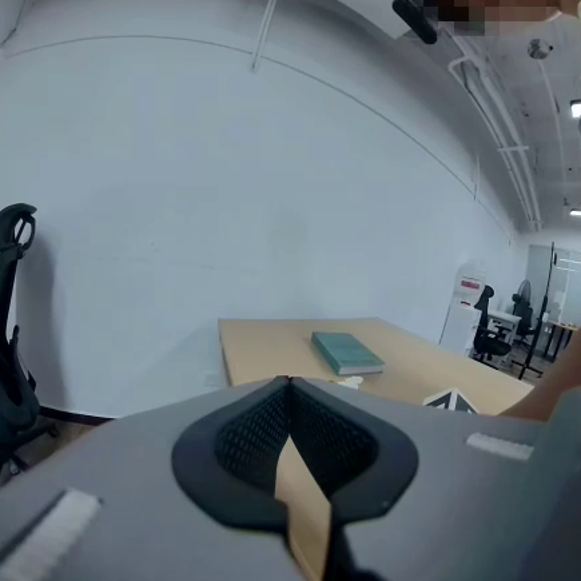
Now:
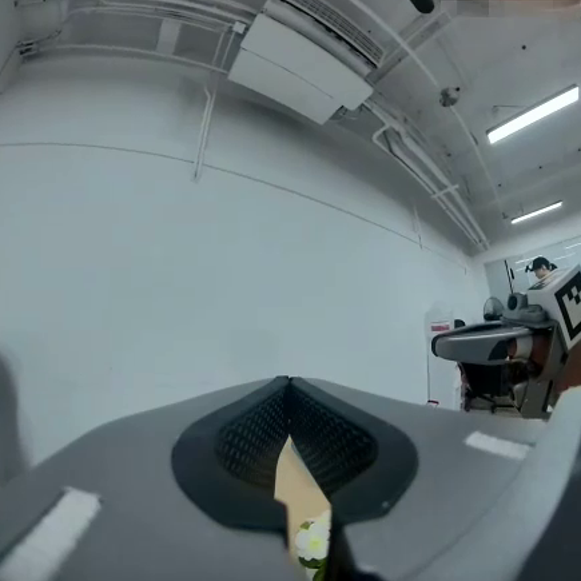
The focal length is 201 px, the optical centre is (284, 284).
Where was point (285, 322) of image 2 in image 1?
[325, 226]
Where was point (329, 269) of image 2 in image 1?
[378, 186]
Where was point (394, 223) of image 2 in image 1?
[453, 163]
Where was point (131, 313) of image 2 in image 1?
[178, 192]
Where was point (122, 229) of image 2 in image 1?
[174, 111]
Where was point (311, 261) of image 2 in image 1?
[362, 173]
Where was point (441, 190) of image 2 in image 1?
[509, 146]
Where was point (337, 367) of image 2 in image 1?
[364, 285]
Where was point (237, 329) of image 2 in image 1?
[278, 222]
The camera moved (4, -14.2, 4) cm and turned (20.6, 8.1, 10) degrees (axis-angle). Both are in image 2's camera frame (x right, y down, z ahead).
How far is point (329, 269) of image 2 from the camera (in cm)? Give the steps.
Same point in image 1: (378, 186)
Lens distortion: too large to triangulate
Depth by eye ≈ 130.2 cm
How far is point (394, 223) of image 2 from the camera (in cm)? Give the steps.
Same point in image 1: (453, 163)
Lens distortion: too large to triangulate
Depth by eye ≈ 195.7 cm
